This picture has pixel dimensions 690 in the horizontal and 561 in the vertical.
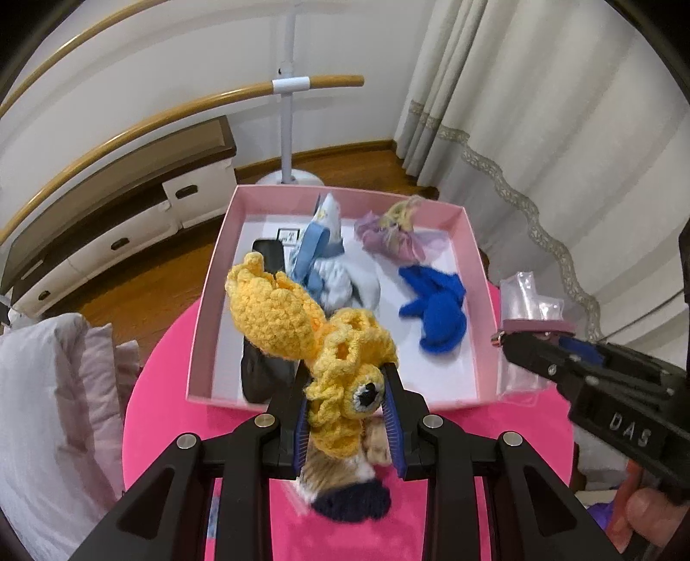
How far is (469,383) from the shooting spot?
286 mm

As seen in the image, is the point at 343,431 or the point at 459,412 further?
the point at 459,412

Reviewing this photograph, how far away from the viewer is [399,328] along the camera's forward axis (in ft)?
0.980

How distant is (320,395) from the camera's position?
90 mm

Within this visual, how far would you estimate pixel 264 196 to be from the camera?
32.1cm

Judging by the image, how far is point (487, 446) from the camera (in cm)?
6.1

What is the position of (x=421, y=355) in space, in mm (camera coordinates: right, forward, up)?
(88, 290, -73)

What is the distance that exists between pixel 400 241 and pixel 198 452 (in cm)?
30.0

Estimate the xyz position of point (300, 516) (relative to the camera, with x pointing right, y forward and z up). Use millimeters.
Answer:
(-44, 209, -238)

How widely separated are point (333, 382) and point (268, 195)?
0.943 ft

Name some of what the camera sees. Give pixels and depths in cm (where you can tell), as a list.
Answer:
- yellow crochet toy [302,328]: 10.1 cm
- purple-yellow scrunchie [395,235]: 31.2 cm
- grey pillow [48,389]
- black pouch [263,371]
- pink box [203,302]

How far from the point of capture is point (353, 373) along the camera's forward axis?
95 millimetres

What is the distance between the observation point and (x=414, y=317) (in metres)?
0.306

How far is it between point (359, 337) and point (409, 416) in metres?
0.036

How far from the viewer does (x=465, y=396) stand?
0.277 meters

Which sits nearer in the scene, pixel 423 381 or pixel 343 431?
pixel 343 431

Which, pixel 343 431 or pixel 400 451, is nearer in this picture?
pixel 400 451
